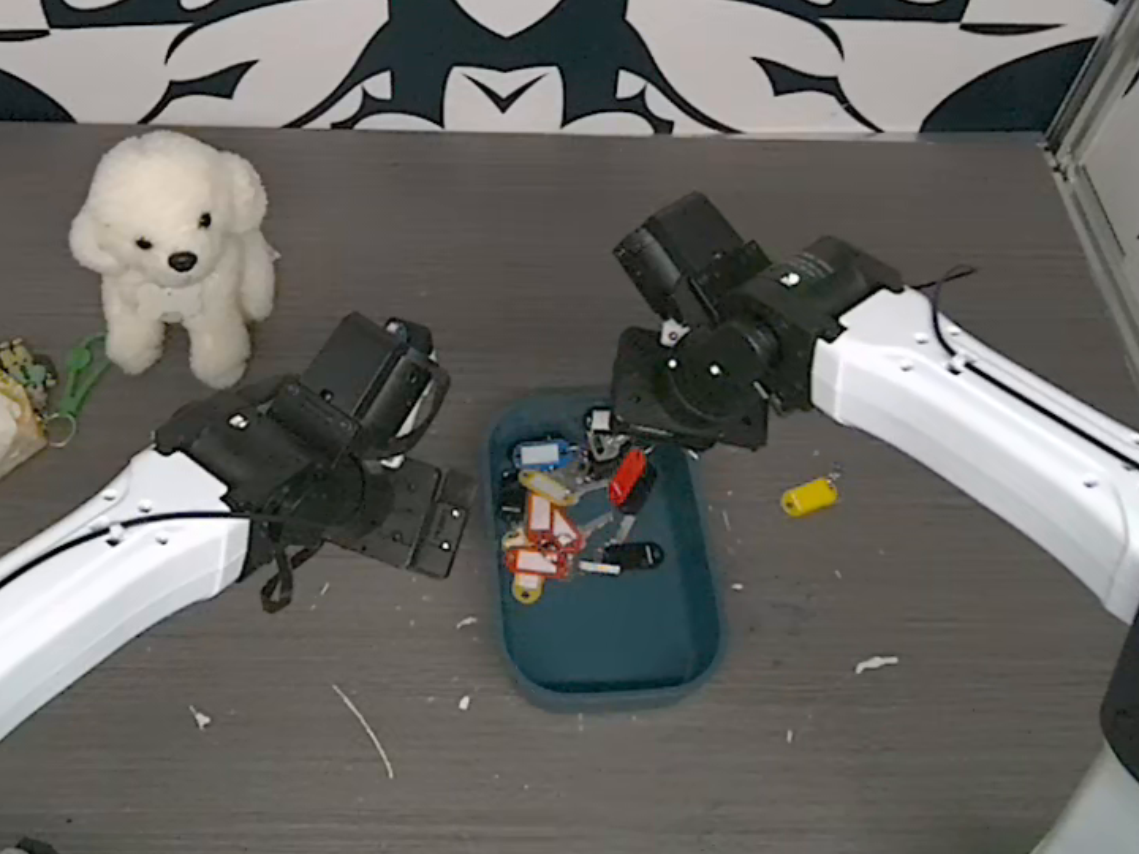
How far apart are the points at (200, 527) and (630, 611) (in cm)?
45.8
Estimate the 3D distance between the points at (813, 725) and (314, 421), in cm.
47.3
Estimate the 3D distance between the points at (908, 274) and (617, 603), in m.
0.41
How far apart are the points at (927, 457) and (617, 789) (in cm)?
40.3
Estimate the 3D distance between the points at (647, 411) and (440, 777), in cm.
30.7
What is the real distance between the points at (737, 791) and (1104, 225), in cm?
73.4
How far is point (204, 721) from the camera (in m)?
0.86
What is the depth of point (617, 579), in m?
0.93
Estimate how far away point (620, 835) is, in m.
0.82
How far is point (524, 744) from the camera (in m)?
0.86
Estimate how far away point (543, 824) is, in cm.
82.1
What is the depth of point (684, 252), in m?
0.67
